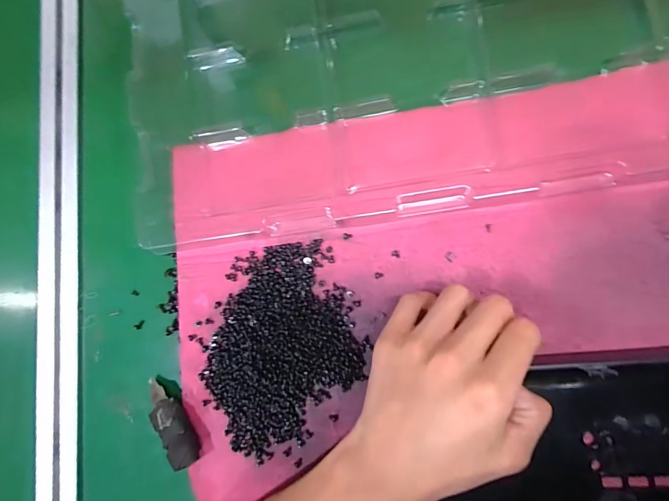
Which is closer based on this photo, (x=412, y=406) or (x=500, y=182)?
(x=412, y=406)

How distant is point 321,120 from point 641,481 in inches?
13.26

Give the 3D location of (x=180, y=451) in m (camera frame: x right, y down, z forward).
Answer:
(-0.116, 0.151, 0.292)

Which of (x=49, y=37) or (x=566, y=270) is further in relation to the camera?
(x=49, y=37)

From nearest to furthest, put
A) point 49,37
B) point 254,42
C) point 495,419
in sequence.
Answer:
1. point 495,419
2. point 254,42
3. point 49,37

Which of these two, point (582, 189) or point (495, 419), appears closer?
point (495, 419)

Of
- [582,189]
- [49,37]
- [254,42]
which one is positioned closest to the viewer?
[582,189]

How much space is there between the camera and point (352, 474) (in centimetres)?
22.2

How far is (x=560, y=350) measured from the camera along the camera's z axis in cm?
27.1

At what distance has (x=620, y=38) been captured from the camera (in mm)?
279

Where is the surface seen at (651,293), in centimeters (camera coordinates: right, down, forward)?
(21.9, 3.0, 26.8)

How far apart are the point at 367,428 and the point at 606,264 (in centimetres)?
20.3

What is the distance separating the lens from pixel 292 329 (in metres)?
0.292

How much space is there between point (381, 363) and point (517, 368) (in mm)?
74

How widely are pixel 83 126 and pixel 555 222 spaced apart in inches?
15.98

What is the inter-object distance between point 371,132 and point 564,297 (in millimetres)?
188

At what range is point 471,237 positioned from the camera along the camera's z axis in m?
0.287

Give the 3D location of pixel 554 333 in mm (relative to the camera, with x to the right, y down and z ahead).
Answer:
(156, 59, 274)

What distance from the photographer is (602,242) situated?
27.4cm

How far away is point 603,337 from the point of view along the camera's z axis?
0.882 feet

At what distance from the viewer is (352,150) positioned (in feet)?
1.011

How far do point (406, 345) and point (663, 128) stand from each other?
9.58 inches

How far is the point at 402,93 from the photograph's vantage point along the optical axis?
0.311 metres
